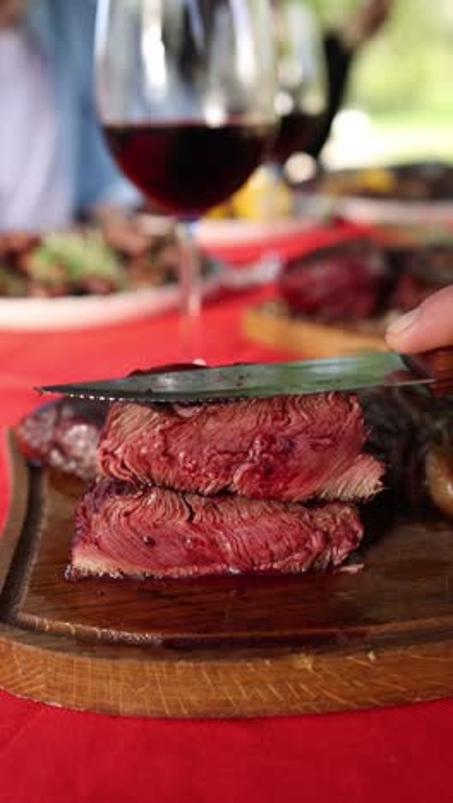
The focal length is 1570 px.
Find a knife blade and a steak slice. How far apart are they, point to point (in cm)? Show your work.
Knife blade: pixel (256, 380), depth: about 48.7 cm
Steak slice: pixel (203, 532), depth: about 47.6 cm
Gap across the image: about 4.9 cm
Depth gap = 48.7 - 47.6 = 1.1 cm
Total distance = sqrt(gap across the image^2 + depth gap^2) = sqrt(4.9^2 + 1.1^2) = 5.0 cm
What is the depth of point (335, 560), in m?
0.483
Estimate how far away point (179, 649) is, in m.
0.447
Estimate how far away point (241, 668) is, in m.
0.440
